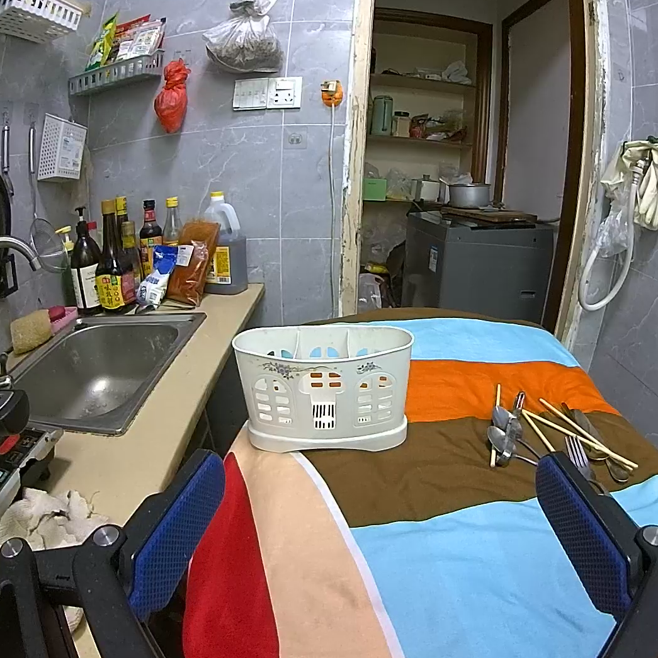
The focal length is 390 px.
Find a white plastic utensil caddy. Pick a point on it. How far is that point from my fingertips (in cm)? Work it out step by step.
Where the fingertips would meet: pixel (380, 445), depth ~ 13.1 cm
White plastic utensil caddy: pixel (322, 388), depth ~ 37.8 cm
Forward = object depth - fingertip depth = 37.8 - 13.1 = 24.7 cm
Right of the fingertips ~ -5.7 cm
Down from the fingertips ~ 0.9 cm
Straight-line distance = sqrt(forward**2 + right**2 + down**2) = sqrt(24.7**2 + (-5.7)**2 + 0.9**2) = 25.4 cm
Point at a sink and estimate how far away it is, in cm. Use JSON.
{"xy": [99, 364], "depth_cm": 71.1}
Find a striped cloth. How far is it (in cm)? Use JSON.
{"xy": [449, 567], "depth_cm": 28.1}
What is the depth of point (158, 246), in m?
0.837
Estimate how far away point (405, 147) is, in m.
2.089
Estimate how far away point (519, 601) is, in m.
0.243
